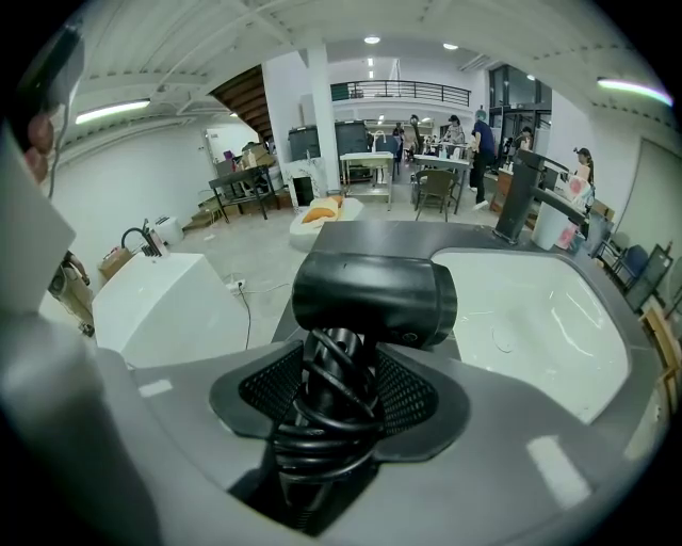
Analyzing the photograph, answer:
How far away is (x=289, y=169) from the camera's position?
2.10 meters

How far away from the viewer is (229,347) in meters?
0.92

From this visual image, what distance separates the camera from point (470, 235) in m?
0.27

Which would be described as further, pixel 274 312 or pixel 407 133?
pixel 407 133

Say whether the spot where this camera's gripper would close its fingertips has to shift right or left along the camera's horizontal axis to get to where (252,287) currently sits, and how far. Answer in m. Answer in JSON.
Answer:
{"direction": "left", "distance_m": 0.868}

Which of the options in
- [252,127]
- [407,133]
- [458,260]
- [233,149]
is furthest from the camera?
[407,133]

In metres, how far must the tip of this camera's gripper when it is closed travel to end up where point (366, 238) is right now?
0.22

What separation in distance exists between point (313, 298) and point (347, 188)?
2.88m

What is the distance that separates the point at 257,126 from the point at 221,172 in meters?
1.97

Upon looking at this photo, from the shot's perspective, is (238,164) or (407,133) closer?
(238,164)

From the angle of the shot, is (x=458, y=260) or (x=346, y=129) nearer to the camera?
(x=458, y=260)

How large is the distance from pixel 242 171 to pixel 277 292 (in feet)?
7.29

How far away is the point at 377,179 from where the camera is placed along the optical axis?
8.909ft

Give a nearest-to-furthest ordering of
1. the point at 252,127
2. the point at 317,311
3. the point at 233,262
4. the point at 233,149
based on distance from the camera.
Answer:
1. the point at 317,311
2. the point at 233,262
3. the point at 252,127
4. the point at 233,149

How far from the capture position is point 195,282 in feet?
2.30

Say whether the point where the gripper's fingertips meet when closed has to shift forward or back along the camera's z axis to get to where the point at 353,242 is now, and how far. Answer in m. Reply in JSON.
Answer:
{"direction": "forward", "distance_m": 0.183}

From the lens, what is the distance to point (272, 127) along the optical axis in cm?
217.5

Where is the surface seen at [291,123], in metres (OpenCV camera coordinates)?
(-0.987, -2.911, 2.526)

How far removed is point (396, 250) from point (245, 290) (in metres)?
1.59

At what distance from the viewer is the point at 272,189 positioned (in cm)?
279.8

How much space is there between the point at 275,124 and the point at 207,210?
261.5 cm

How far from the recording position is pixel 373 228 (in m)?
0.32

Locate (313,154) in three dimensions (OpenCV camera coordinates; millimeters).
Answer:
(-458, -1959, 2433)

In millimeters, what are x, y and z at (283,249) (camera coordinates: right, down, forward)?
(-689, -218, 1896)

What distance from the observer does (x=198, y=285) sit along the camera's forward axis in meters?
0.72

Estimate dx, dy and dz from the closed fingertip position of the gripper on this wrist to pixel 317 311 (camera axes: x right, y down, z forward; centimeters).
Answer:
(-1.0, -2.0, 0.8)

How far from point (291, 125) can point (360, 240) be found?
373.0cm
